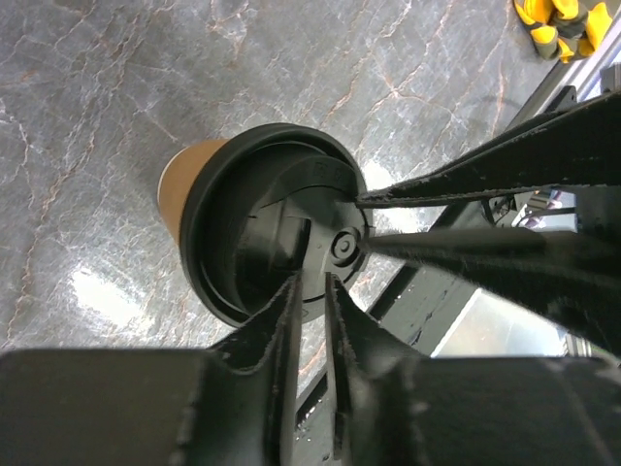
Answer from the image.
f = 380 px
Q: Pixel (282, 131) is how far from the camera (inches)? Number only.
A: 5.5
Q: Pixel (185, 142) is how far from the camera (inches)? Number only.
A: 8.4
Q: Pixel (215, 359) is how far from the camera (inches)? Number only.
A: 1.6
